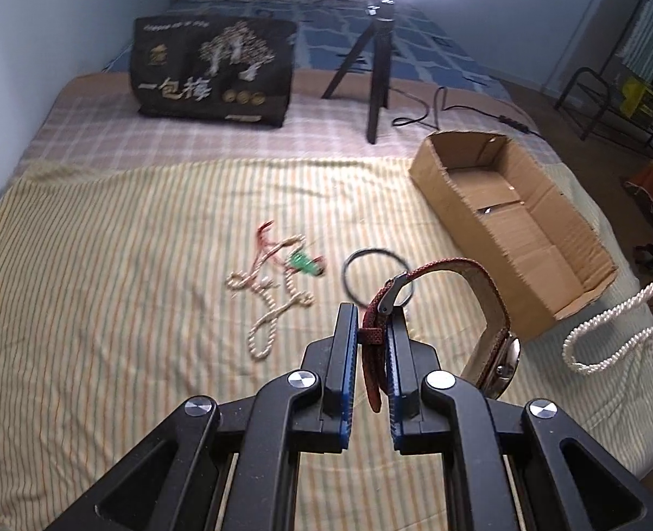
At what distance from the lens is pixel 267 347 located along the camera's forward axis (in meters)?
0.270

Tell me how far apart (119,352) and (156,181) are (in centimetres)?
19.7

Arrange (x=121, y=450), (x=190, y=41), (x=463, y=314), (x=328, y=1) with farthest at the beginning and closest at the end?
(x=328, y=1), (x=190, y=41), (x=463, y=314), (x=121, y=450)

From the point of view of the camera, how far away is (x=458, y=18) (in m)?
1.359

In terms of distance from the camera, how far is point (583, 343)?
306 millimetres

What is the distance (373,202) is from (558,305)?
0.257 meters

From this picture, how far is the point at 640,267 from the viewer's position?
0.900 metres

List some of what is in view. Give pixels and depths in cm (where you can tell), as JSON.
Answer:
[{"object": "watch", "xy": [498, 354], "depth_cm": 10.8}, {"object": "striped sheet", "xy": [96, 322], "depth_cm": 24.8}, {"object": "pearl strand", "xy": [650, 300]}]

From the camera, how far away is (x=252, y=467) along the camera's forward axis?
5.6 cm

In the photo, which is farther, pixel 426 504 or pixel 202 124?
pixel 202 124

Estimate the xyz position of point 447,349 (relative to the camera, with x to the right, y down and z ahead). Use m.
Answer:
(0.110, 0.081, 0.292)

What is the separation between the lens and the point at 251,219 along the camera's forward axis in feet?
1.113

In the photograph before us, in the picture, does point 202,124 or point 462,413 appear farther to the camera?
point 202,124

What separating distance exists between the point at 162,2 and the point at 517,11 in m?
1.829

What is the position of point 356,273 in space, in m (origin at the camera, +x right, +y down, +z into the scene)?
(0.029, 0.008, 0.323)

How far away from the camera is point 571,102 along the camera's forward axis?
67.09 inches

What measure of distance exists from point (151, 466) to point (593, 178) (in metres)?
1.805

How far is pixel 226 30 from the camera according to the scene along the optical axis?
1.091 feet
